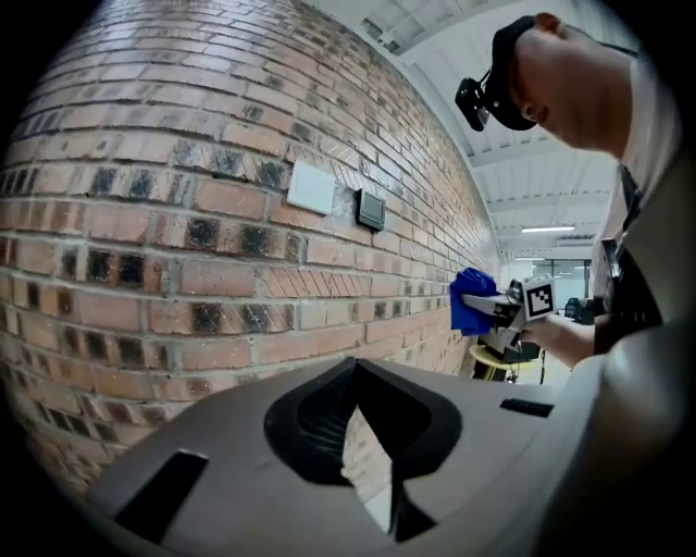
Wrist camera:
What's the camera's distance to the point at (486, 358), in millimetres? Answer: 997 millimetres
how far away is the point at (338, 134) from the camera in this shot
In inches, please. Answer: 12.7 inches
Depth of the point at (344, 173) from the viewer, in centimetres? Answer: 33.8 centimetres
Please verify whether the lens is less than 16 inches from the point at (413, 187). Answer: nope
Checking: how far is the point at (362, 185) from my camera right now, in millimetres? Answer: 375 millimetres
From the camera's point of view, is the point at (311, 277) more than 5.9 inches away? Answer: yep
